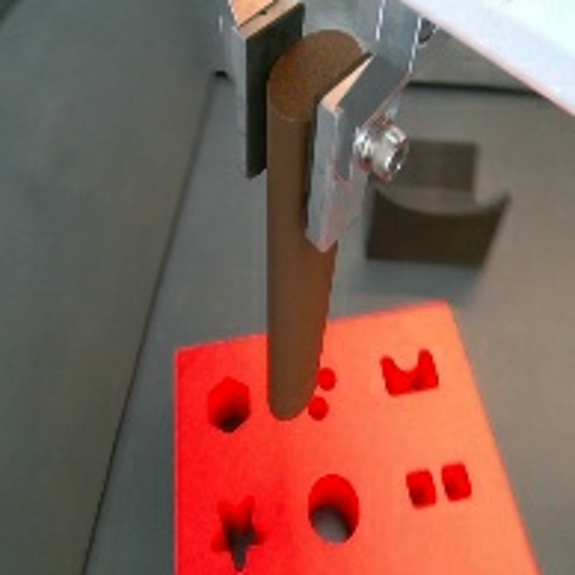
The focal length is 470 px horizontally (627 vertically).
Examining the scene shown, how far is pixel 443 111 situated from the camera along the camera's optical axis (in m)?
0.591

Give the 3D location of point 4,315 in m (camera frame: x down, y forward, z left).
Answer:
(0.016, 0.342, 0.215)

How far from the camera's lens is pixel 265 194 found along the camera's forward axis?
20.84 inches

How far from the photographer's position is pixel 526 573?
0.300 metres

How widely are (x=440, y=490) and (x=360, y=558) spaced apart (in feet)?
0.220

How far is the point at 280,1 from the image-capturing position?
5.22 inches

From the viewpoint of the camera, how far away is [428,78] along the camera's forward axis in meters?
0.605

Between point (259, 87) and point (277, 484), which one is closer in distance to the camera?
point (259, 87)

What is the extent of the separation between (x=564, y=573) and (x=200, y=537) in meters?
0.265

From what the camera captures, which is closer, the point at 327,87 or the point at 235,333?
the point at 327,87

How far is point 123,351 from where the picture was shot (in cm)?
41.4

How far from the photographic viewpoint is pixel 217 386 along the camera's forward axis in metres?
0.363

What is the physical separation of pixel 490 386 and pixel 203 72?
445mm

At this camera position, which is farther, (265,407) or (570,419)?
(570,419)

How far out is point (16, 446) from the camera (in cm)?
32.6

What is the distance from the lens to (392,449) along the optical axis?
338 millimetres

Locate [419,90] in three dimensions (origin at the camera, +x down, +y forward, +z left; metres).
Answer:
(-0.194, 0.611, -0.172)

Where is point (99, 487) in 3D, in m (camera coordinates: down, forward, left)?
(0.121, 0.367, 0.152)

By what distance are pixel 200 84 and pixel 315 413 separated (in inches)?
15.00

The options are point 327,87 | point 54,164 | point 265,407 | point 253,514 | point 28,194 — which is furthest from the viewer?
point 54,164

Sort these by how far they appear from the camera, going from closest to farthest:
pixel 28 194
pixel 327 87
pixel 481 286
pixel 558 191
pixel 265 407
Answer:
pixel 327 87 → pixel 265 407 → pixel 28 194 → pixel 481 286 → pixel 558 191

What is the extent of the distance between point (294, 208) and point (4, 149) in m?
0.337

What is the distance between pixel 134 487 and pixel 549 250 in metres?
0.437
